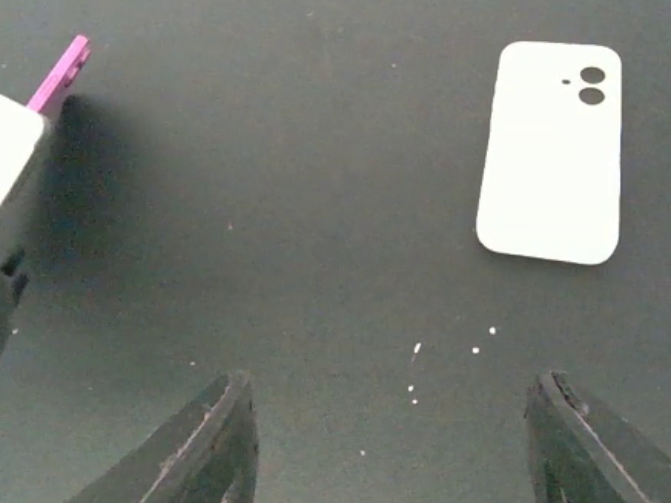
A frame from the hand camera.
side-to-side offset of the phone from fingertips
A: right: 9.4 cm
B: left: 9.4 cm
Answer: A
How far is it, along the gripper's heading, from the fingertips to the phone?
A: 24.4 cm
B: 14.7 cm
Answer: A
